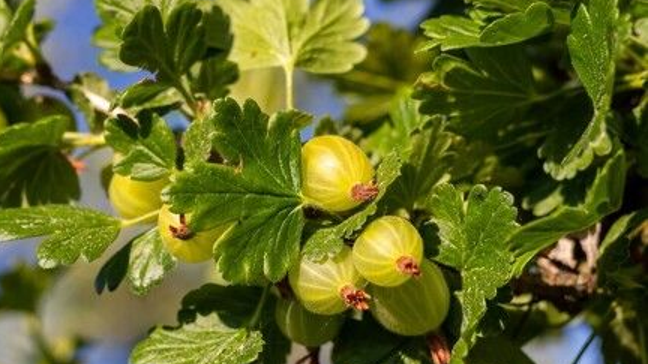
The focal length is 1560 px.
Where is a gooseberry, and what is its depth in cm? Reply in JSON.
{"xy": [329, 285], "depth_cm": 36.2}
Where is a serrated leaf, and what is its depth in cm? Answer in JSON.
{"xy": [473, 256], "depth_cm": 36.1}
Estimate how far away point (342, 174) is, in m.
0.360
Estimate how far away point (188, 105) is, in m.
0.403
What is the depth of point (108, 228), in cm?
39.7
